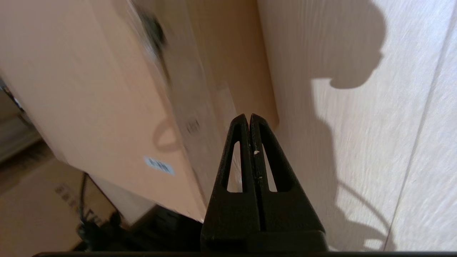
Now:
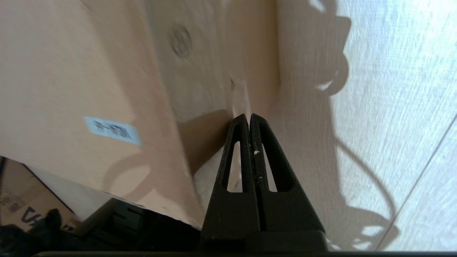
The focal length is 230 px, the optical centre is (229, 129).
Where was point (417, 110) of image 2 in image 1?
[384, 144]
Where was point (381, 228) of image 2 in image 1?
[380, 242]
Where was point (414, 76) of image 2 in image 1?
[375, 119]
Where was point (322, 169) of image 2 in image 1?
[321, 188]
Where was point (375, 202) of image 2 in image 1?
[369, 217]
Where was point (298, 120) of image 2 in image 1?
[296, 148]
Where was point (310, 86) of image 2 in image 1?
[302, 123]
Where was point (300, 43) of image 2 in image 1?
[290, 93]
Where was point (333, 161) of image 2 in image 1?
[328, 181]
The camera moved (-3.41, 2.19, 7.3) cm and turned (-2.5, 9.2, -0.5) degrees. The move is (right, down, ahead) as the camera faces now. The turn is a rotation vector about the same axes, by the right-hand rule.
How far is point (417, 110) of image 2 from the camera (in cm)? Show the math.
Match in image 1: (384, 144)
Lens distortion: small
Without the rotation = (384, 144) rotated by (2.5, -9.2, 0.5) degrees = (335, 134)
Shift in x = 335 − 417 = -82 px
Pixels from centre = 335 − 229 = 106 px
Depth = (focal length × move right − pixels from centre × move ahead) ÷ shift = (230 × (-3.41) − 106 × 7.3) ÷ (-82) = (-784.3 − 773.8) ÷ (-82) = -1558.1 ÷ (-82) = 19.0 cm
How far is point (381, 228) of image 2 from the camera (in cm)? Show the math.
Match in image 1: (380, 242)
Lens distortion: small
Without the rotation = (380, 242) rotated by (2.5, -9.2, 0.5) degrees = (329, 222)
Shift in x = 329 − 381 = -52 px
Pixels from centre = 329 − 229 = 100 px
Depth = (focal length × move right − pixels from centre × move ahead) ÷ shift = (230 × (-3.41) − 100 × 7.3) ÷ (-52) = (-784.3 − 730) ÷ (-52) = -1514.3 ÷ (-52) = 29.1 cm
